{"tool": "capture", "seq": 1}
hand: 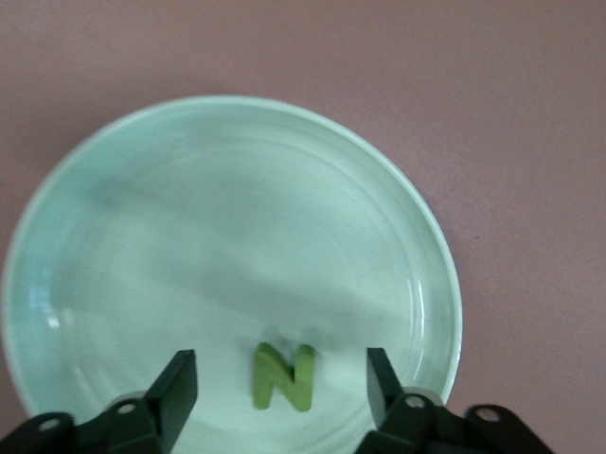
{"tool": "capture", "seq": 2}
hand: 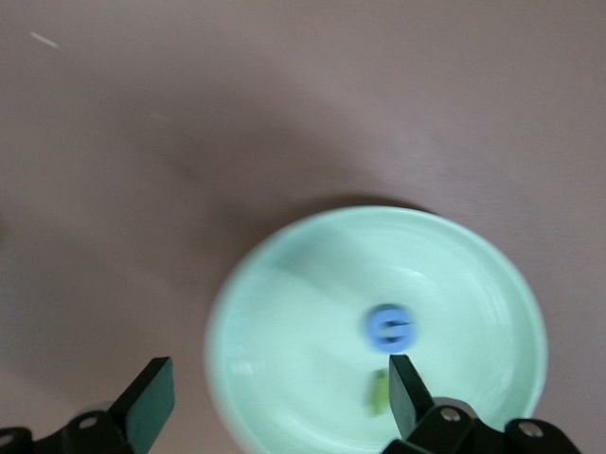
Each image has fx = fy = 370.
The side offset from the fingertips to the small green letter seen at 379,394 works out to 6.0 cm right.
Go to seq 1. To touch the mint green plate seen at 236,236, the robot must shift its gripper 2.1 cm left, 5.5 cm up and 1.4 cm forward.
